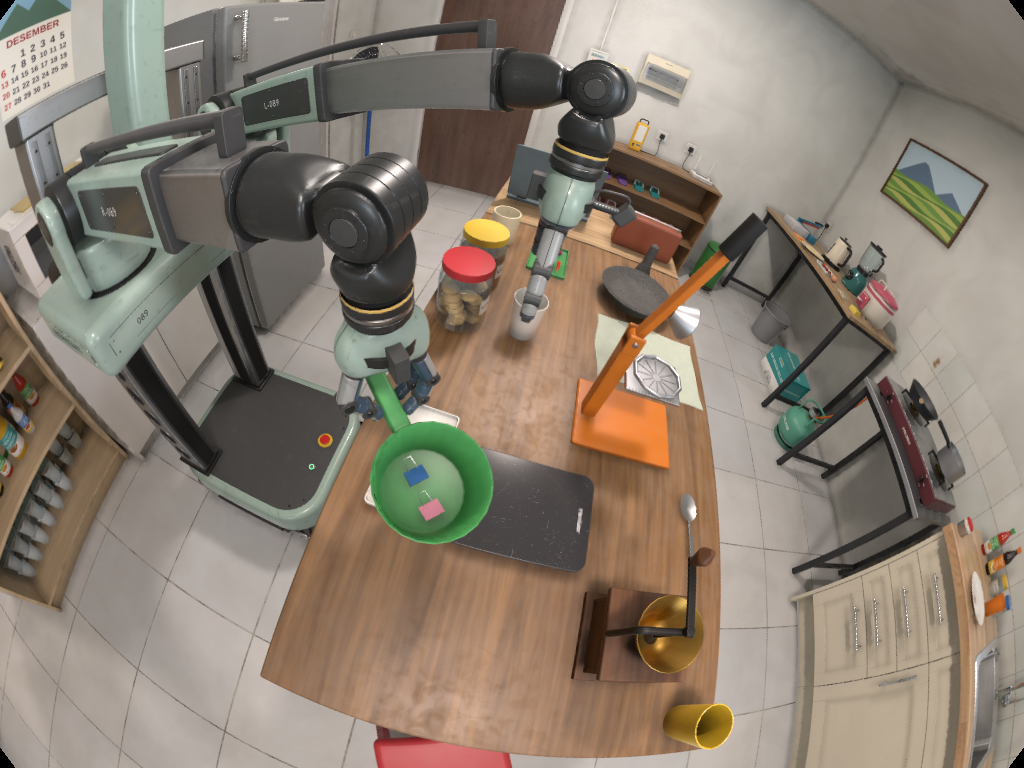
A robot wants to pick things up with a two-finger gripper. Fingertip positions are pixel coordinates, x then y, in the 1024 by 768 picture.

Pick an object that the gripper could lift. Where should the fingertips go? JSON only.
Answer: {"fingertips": [[680, 751], [694, 697]]}

